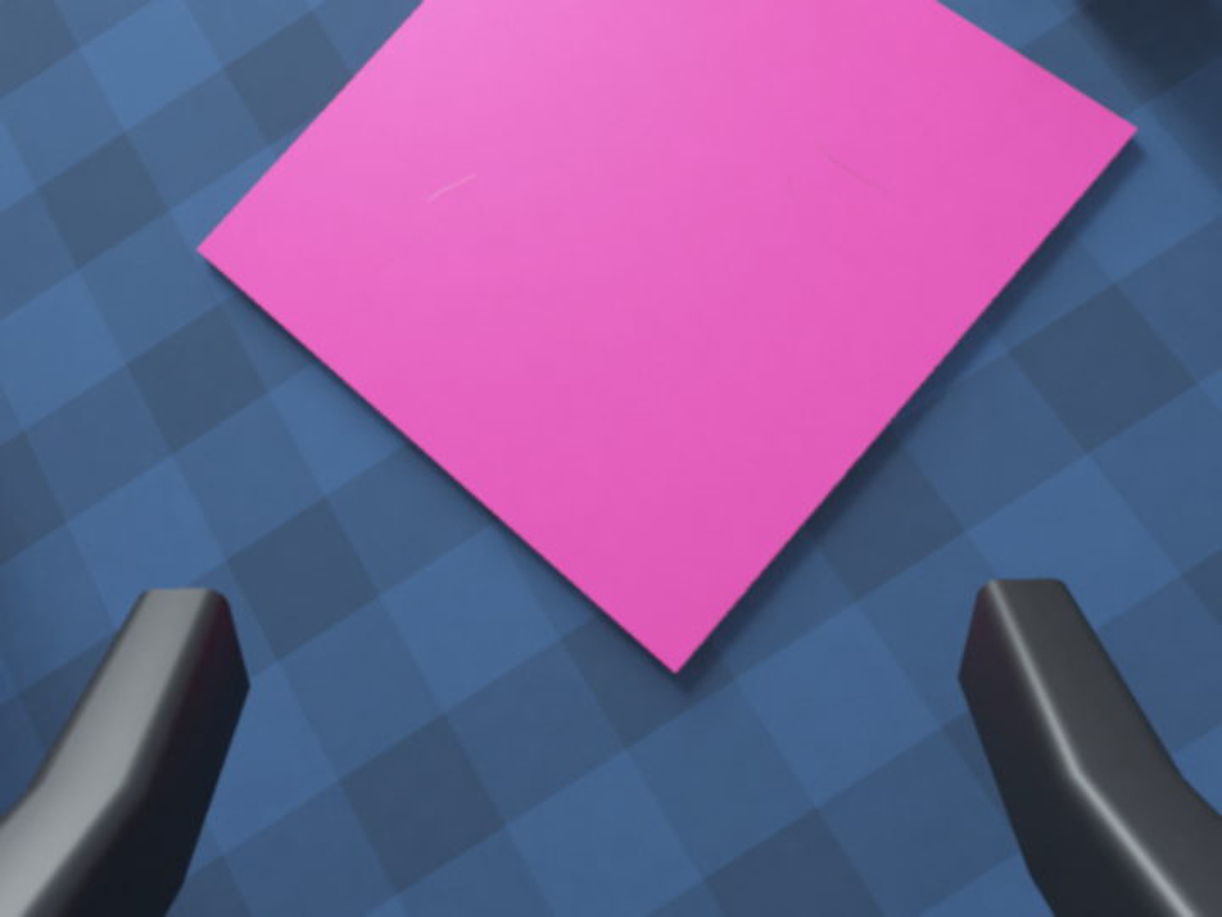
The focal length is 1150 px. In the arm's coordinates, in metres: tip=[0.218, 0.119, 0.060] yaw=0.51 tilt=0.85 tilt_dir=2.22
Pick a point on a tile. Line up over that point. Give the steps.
Tile: at (661, 258)
Going straight down, the gripper lands at: (651, 661)
Offset right in the image ≈ 0.003 m
Offset up in the image ≈ 0.063 m
Image right, in the arm's axes = (cos(yaw), sin(yaw)) = (cos(0.51), sin(0.51)) = (0.873, 0.488)
Image up, in the arm's axes = (-sin(yaw), cos(yaw)) = (-0.488, 0.873)
Move = offset right × image right + offset up × image up = 0.003 × (0.873, 0.488) + 0.063 × (-0.488, 0.873) = (-0.028, 0.056) m
Goal = tip + move = (0.218, 0.119) + (-0.028, 0.056) = (0.190, 0.175) m
Distance to move = √((-0.028)² + 0.056²) = 0.063 m
Lined up to begin with (within 0.02 m)? 0.063 ≥ 0.02, so no
